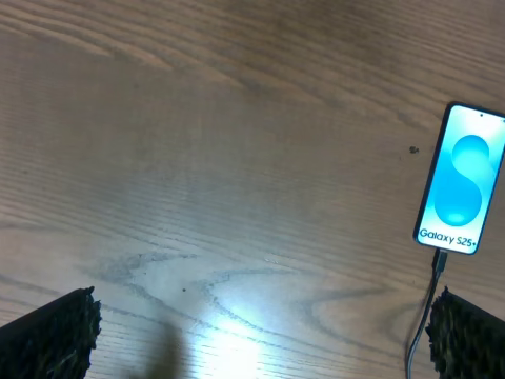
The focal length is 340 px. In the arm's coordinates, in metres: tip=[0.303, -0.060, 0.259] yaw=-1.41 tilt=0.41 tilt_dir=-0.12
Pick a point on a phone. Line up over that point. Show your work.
Phone: pixel (476, 131)
Spot straight below the gripper: (235, 205)
Error right in the image ≈ 0.262 m
Error up in the image ≈ 0.083 m
Image right, in the arm's axes = (cos(yaw), sin(yaw)) = (cos(-1.41), sin(-1.41)) = (0.160, -0.987)
Image up, in the arm's axes = (-sin(yaw), cos(yaw)) = (0.987, 0.160)
Move = error right × image right + error up × image up = 0.262 × (0.160, -0.987) + 0.083 × (0.987, 0.160) = (0.124, -0.245) m
Goal = tip + move = (0.303, -0.060) + (0.124, -0.245) = (0.427, -0.305) m
Distance to move = √(0.124² + (-0.245)²) = 0.275 m
Already lined up (within 0.02 m)? 0.275 ≥ 0.02, so no
